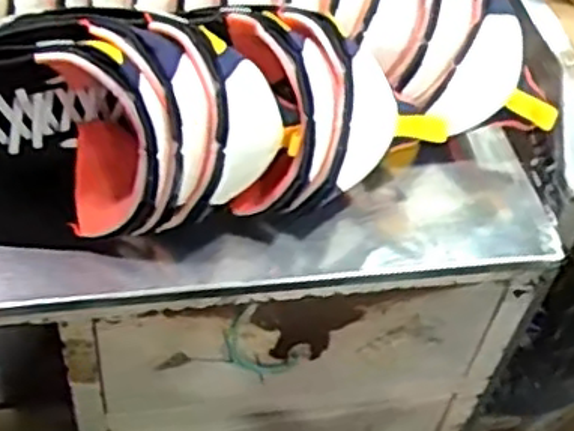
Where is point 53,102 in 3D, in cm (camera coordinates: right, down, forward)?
(-17.5, -8.4, 62.1)

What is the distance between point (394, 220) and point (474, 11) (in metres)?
0.18

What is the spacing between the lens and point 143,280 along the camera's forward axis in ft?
1.96

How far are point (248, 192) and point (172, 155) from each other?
8.4cm

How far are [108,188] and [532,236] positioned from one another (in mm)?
323

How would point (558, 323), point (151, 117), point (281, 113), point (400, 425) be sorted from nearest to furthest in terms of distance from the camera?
point (151, 117)
point (281, 113)
point (400, 425)
point (558, 323)

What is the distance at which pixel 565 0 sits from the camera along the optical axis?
2.742 feet

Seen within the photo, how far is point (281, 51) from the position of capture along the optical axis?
1.956 feet

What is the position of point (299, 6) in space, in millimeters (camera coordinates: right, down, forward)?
(9, -155, 627)

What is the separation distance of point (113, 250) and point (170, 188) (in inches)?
3.41

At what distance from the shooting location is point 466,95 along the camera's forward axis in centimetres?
66.3

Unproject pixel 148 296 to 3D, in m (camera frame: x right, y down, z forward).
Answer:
(-0.099, 0.058, 0.598)

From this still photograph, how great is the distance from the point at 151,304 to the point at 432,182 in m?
0.26

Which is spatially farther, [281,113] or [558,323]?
[558,323]

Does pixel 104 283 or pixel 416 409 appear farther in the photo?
pixel 416 409

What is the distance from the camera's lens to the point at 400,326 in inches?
27.46

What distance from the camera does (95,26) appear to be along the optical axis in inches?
21.28

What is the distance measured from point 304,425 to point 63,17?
436mm

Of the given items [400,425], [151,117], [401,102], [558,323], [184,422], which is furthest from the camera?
[558,323]

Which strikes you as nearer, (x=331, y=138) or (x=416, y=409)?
(x=331, y=138)

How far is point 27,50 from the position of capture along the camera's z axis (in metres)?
0.52

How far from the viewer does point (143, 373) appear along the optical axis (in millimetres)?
692

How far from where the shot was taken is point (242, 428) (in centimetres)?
77.6
